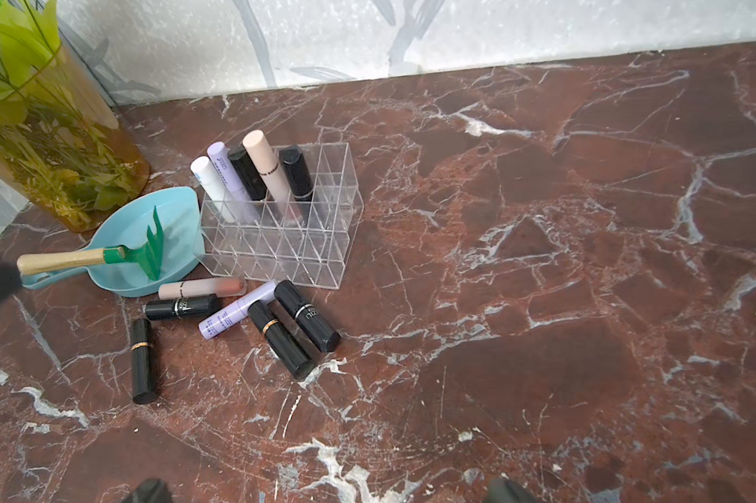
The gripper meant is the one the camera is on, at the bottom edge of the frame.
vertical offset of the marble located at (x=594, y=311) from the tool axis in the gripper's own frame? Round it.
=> Down by 4 centimetres
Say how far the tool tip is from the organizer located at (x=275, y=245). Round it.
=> 29 centimetres
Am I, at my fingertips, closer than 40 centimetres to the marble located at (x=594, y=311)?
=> Yes
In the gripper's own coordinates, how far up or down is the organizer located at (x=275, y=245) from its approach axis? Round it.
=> Down by 4 centimetres
